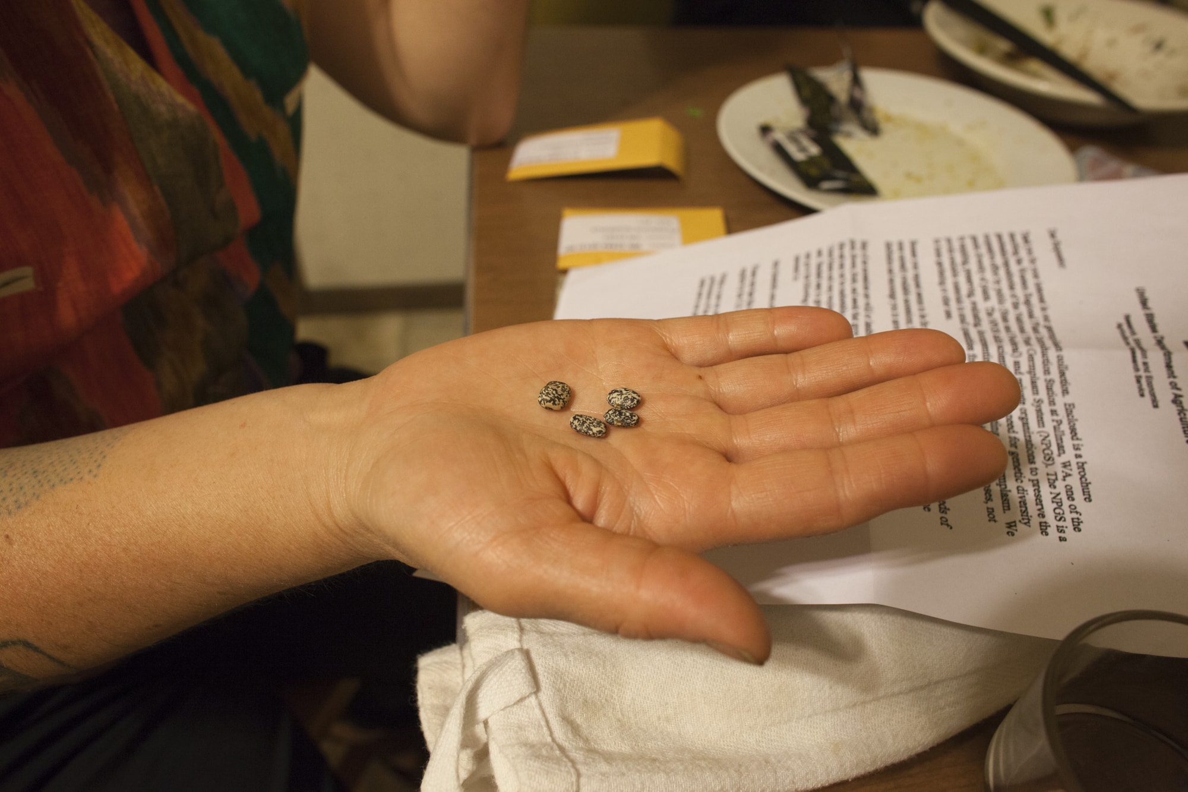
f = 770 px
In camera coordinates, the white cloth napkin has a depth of 203 mm.
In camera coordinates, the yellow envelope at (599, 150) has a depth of 395 mm.
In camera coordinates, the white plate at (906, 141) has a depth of 411 mm.
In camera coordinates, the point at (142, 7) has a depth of 273 mm.
